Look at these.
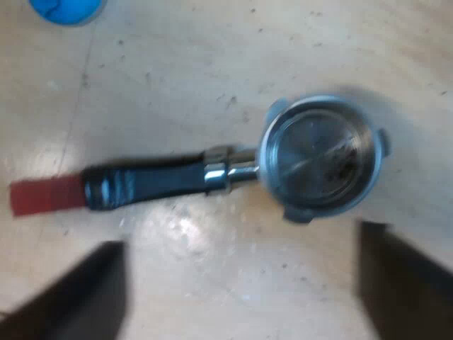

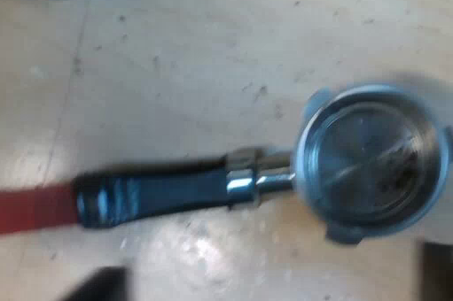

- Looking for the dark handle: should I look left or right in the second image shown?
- Left.
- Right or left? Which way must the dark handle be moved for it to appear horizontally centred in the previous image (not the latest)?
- Right.
